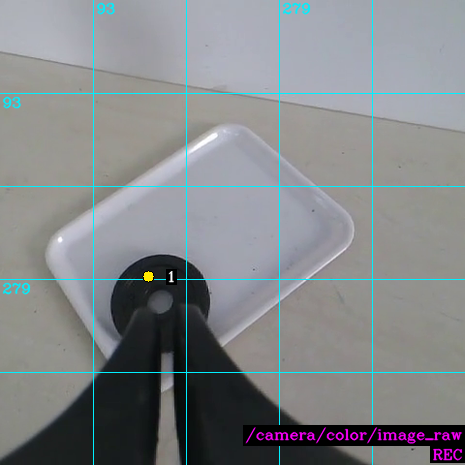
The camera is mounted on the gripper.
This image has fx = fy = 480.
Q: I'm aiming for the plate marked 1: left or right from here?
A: Left
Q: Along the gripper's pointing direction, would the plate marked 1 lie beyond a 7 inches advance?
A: Yes
